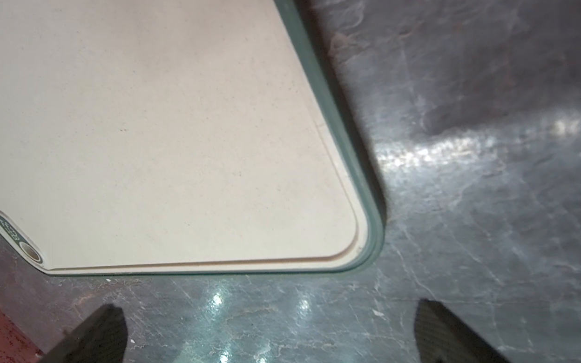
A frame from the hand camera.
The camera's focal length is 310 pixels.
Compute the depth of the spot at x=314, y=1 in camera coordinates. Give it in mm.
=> 104 millimeters.
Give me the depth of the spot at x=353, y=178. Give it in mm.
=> 132 millimeters.
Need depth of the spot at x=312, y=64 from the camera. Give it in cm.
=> 11.1 centimeters.
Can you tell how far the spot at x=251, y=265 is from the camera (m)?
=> 0.190 meters.
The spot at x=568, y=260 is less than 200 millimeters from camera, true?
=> Yep.
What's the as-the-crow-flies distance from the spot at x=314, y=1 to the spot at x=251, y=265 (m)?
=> 0.139 meters.
